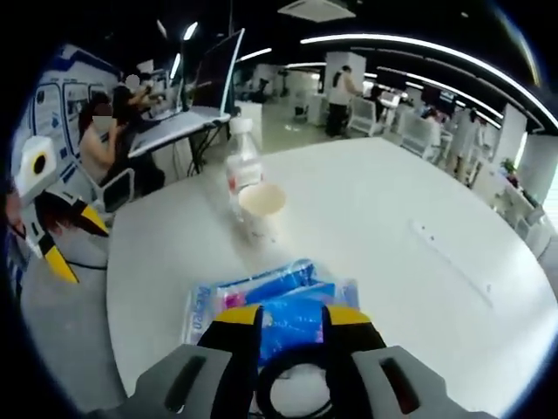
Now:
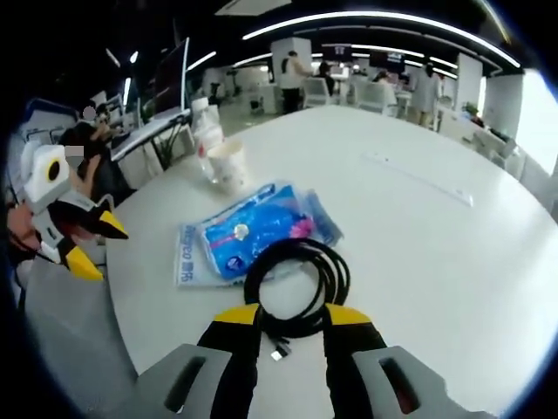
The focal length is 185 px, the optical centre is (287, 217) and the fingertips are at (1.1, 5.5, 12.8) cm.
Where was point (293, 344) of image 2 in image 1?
out of view
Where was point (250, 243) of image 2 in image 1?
[271, 334]
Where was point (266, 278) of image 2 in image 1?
[280, 375]
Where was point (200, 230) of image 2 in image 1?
[216, 295]
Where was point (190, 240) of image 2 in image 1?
[202, 307]
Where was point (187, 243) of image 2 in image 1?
[198, 310]
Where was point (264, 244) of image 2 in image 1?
[285, 340]
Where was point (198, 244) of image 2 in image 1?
[211, 314]
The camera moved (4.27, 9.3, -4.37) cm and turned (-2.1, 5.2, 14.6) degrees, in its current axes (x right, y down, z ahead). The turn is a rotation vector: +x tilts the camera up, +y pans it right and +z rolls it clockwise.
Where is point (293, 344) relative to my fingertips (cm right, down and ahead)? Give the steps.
Match in image 1: out of view, so can't triangulate
Estimated depth ≈ 14.4 cm
Right of the camera ≈ 0.5 cm
Down from the camera ≈ 11.9 cm
From the fingertips = (right, down, depth) - fingertips = (0.5, 11.9, 14.4) - (1.1, 5.5, 12.8) = (-0.6, 6.4, 1.6) cm
Between the fingers? no
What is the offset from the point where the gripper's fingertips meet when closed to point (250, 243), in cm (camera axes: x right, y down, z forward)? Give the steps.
Match in image 1: (271, 334)
Lens distortion: too large to triangulate
Estimated depth ≈ 21.7 cm
Right of the camera ≈ -4.5 cm
Down from the camera ≈ 3.1 cm
From the fingertips = (right, down, depth) - fingertips = (-4.5, 3.1, 21.7) - (1.1, 5.5, 12.8) = (-5.6, -2.4, 8.9) cm
Between the fingers? no
